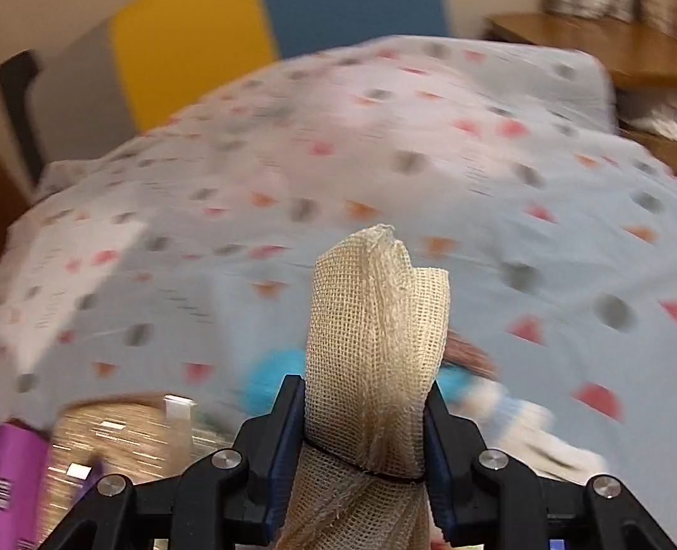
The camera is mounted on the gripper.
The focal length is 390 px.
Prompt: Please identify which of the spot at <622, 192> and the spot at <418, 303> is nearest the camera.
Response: The spot at <418, 303>

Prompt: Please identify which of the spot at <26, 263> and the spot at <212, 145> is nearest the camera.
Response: The spot at <26, 263>

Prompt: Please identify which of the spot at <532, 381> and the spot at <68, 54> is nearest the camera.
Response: The spot at <532, 381>

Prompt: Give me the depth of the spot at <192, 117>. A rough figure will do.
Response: Around 764 mm

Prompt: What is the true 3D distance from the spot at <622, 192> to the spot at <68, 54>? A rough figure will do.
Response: Around 1190 mm

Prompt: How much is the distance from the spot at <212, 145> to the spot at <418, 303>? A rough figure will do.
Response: Around 679 mm

